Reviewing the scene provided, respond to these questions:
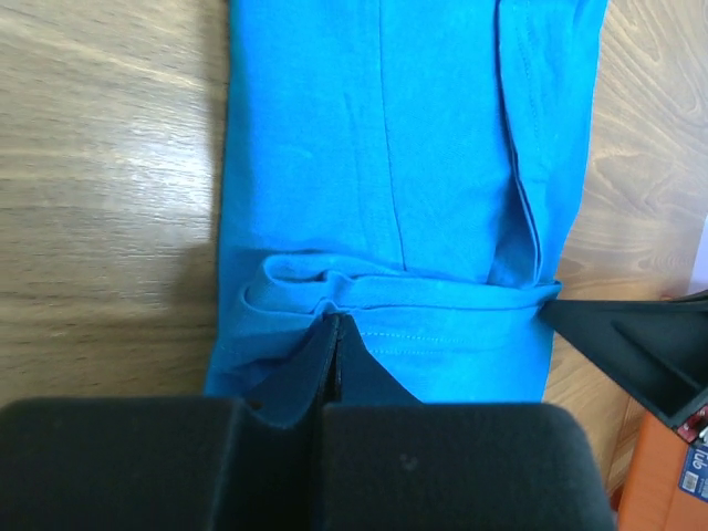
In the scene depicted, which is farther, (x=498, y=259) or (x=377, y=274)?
(x=498, y=259)

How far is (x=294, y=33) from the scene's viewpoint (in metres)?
0.12

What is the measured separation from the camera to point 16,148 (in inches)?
3.47

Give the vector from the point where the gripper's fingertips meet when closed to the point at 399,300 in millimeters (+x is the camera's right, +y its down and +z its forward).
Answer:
(23, -7, 17)

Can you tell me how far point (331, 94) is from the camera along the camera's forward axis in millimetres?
133

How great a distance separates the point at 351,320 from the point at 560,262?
20.1 cm

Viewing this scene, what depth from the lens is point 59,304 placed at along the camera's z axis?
9.9 centimetres

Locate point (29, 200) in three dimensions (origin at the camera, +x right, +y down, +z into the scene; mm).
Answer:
(-70, -15, 91)

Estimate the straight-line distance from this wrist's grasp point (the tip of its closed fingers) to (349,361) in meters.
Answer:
0.05

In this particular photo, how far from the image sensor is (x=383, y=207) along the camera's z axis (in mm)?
157

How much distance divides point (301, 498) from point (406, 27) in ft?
0.48

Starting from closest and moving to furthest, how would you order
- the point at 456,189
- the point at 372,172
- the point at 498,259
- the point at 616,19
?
the point at 372,172, the point at 456,189, the point at 498,259, the point at 616,19

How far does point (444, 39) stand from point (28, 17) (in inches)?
5.12

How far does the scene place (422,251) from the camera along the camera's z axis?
0.17 metres

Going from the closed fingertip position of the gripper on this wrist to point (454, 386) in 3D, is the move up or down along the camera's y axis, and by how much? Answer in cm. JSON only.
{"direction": "down", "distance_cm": 3.7}

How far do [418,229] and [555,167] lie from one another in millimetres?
114

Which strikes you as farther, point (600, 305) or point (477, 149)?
point (600, 305)

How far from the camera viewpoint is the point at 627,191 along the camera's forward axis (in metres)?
0.35

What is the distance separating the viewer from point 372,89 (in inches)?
5.68

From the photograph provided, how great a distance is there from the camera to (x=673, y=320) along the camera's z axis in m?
0.22

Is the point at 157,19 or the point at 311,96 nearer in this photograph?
the point at 157,19

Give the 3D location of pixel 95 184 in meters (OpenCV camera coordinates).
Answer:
(-0.060, -0.020, 0.099)

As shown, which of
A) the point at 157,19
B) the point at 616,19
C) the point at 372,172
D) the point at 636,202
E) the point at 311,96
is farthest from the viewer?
the point at 636,202

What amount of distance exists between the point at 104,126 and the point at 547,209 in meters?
0.21

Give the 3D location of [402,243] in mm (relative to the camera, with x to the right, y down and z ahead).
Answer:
(17, -10, 166)

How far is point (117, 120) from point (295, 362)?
70mm

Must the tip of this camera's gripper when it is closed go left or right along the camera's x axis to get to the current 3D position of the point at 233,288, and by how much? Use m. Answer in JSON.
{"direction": "left", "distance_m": 0.029}
